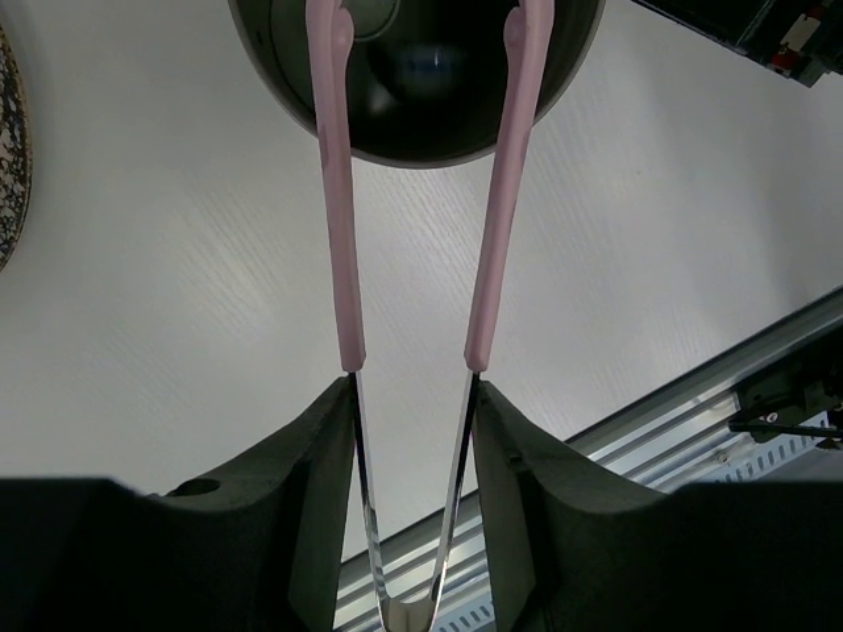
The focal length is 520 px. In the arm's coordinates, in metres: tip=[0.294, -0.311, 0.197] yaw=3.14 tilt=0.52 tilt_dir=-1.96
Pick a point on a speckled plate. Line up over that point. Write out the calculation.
Speckled plate: at (13, 207)
Going straight down, the gripper lands at: (356, 240)
Gap right in the picture ~ -0.174 m
Gap up in the picture ~ 0.027 m
Picture right, in the arm's axes = (cos(yaw), sin(yaw)) = (cos(3.14), sin(3.14)) = (-1.000, 0.002)
Picture up, in the arm's axes = (-sin(yaw), cos(yaw)) = (-0.002, -1.000)
Move = gap right * picture right + gap up * picture up = -0.174 * (-1.000, 0.002) + 0.027 * (-0.002, -1.000) = (0.174, -0.027) m
Target = tip + move = (0.294, -0.311) + (0.174, -0.027) = (0.468, -0.338) m
Length of the move = sqrt(0.174**2 + (-0.027)**2) = 0.176 m
Lined up before the move (within 0.02 m)? 0.176 >= 0.02, so no
